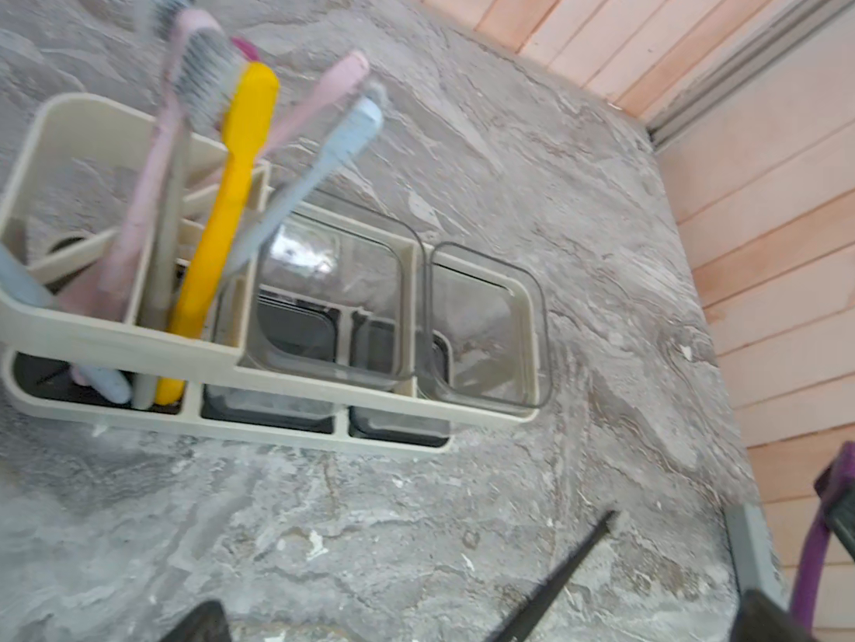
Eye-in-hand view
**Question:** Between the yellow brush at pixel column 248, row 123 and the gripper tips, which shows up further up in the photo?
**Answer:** the yellow brush at pixel column 248, row 123

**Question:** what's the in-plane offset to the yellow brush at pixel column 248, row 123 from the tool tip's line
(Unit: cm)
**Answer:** 6.0 cm left and 7.0 cm up

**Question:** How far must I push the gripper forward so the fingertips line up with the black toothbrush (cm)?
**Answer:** 15.1 cm

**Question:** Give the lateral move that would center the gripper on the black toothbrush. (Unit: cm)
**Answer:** 2.4 cm right

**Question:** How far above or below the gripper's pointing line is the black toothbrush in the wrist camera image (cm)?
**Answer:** 22.7 cm down

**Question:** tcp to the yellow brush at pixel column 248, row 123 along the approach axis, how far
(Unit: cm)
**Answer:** 8.0 cm

